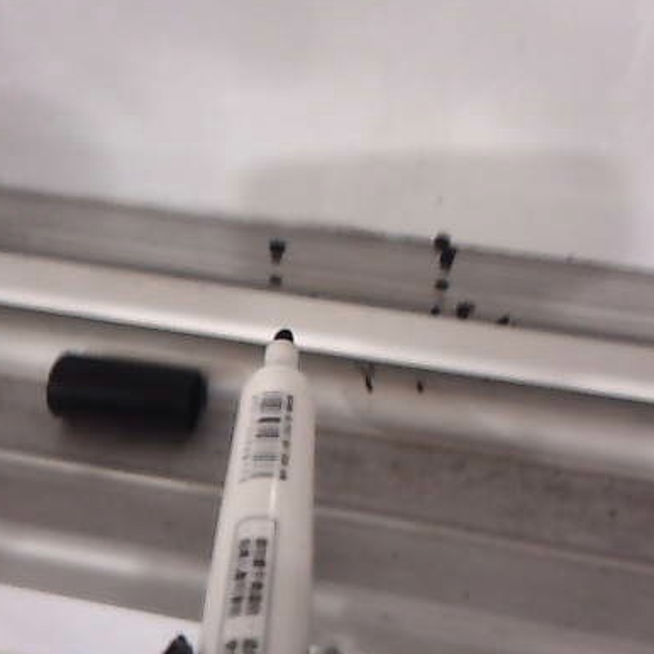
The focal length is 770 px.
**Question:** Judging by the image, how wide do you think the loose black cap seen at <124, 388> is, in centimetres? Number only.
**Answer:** 1.4

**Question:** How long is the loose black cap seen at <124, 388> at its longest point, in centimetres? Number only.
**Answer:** 3.5

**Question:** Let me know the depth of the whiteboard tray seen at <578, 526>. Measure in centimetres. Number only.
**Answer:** 15.2

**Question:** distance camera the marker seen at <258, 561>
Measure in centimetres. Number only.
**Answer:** 10.8

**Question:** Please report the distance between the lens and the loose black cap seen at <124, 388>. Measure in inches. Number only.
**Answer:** 6.7

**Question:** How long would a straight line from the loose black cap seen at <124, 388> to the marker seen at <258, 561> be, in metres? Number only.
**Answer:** 0.076

